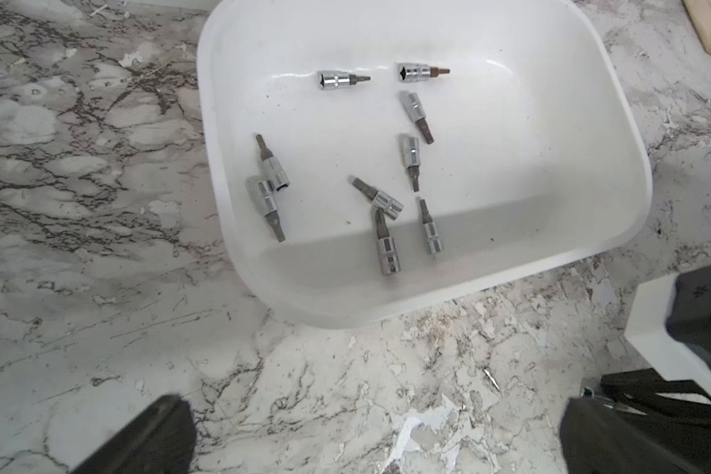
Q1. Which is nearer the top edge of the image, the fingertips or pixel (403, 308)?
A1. Pixel (403, 308)

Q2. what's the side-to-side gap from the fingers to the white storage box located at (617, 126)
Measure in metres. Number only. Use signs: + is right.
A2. 0.15

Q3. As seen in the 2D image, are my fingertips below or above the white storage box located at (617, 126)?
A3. Below

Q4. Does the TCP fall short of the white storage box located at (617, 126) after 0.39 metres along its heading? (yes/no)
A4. No

